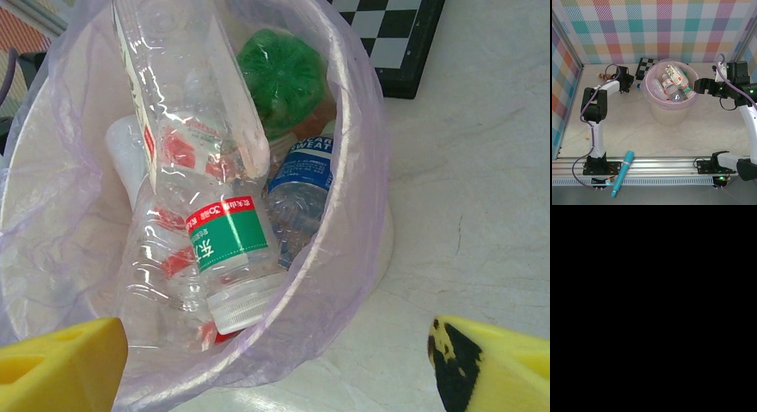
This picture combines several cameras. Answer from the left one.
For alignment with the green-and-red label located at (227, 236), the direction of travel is left.
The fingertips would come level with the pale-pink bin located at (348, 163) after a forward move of 0.06 m.
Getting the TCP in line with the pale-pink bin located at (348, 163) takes 0.03 m to the right and 0.03 m up.
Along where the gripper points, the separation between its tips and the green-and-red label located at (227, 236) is 0.06 m.
